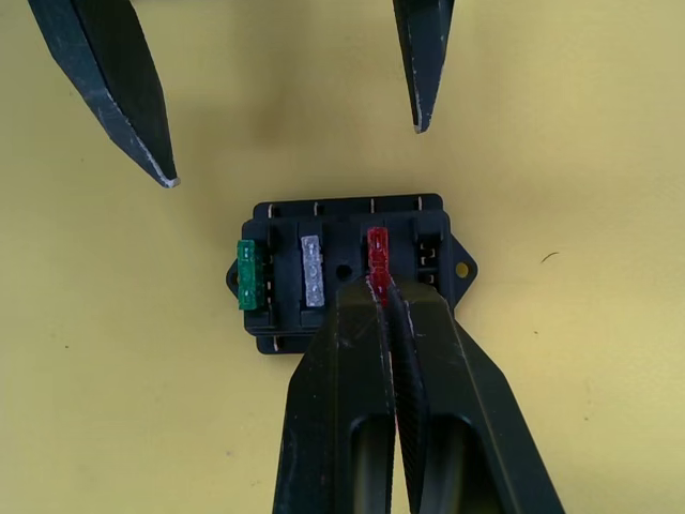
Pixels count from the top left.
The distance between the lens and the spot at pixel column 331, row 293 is 13 cm.
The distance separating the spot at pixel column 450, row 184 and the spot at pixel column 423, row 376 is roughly 10 cm.
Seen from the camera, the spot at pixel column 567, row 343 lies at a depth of 14 cm.
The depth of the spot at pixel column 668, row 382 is 14 cm.
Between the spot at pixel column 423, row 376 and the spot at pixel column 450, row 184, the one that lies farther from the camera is the spot at pixel column 450, row 184.
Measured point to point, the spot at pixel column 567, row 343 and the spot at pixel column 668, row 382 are 3 cm apart.
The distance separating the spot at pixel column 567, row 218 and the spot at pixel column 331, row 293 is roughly 8 cm.
